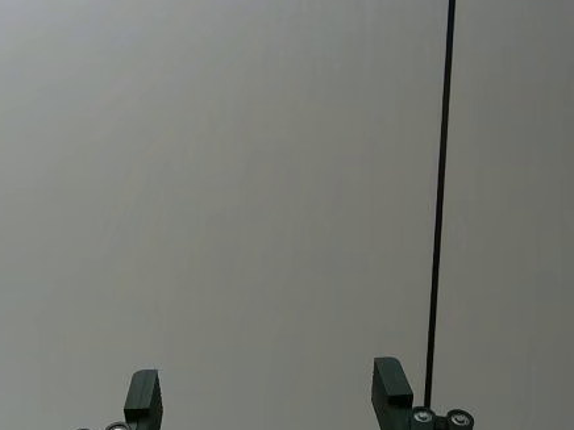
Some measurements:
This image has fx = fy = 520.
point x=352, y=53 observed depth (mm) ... 359
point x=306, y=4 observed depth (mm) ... 369
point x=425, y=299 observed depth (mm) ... 345
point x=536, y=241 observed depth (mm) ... 329
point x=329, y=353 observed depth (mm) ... 361
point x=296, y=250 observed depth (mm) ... 368
